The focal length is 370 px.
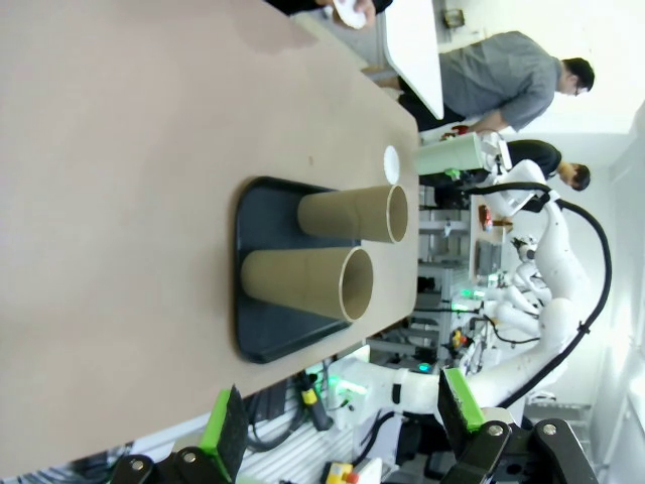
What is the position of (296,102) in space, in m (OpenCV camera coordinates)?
(-0.043, -0.235, 0.560)

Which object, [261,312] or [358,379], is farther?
[358,379]

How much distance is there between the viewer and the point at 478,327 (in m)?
2.64

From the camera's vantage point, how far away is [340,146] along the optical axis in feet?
2.23

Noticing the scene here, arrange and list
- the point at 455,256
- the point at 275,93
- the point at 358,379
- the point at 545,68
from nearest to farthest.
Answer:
the point at 275,93 < the point at 358,379 < the point at 545,68 < the point at 455,256

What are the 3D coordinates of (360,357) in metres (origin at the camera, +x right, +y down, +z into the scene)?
(0.112, 0.333, 1.079)

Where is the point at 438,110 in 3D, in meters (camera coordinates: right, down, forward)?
(0.445, -0.530, 1.300)

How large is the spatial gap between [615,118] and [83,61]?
3880 millimetres

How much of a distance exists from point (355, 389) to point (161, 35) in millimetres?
903

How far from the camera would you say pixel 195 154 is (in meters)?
0.40

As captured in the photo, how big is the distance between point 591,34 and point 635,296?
8.689 feet

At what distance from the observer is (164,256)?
37.5cm

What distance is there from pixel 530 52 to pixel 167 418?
1779 mm

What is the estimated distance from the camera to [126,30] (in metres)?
0.30

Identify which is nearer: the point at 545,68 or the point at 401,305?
the point at 401,305

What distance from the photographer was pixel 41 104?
24.1 cm

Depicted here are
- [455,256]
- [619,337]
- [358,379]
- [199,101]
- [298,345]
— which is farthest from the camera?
[619,337]

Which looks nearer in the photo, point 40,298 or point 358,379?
point 40,298

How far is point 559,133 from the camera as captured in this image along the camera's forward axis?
306.9cm

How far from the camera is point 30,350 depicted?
0.798 feet

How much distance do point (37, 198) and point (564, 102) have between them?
12.787 ft

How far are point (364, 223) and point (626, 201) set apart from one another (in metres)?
4.07

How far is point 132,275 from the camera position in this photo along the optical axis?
34.1 centimetres
